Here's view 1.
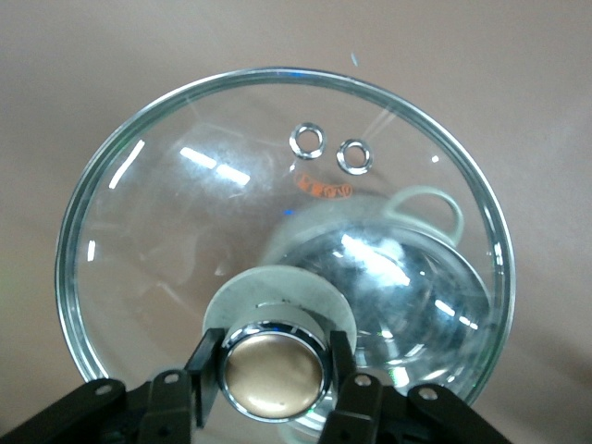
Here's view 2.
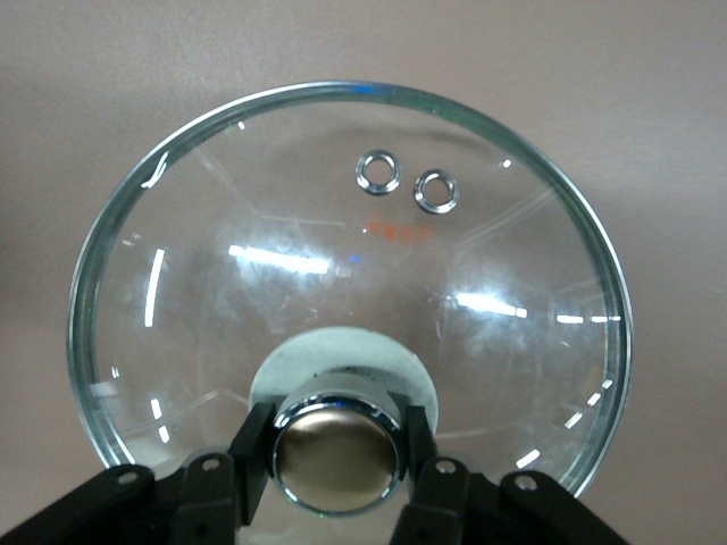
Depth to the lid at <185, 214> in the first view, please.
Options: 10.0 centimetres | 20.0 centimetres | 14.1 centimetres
20.0 centimetres
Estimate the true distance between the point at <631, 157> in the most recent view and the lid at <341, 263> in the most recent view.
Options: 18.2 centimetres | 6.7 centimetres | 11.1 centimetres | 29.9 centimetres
18.2 centimetres
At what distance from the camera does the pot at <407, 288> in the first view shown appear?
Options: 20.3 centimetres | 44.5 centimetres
20.3 centimetres
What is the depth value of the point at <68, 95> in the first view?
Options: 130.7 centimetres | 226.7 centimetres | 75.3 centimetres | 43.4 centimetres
43.4 centimetres
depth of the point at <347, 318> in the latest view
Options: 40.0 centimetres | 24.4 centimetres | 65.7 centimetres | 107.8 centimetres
24.4 centimetres
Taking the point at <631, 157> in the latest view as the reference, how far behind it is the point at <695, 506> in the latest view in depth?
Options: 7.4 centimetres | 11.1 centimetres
7.4 centimetres
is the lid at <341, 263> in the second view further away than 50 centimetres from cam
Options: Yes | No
No
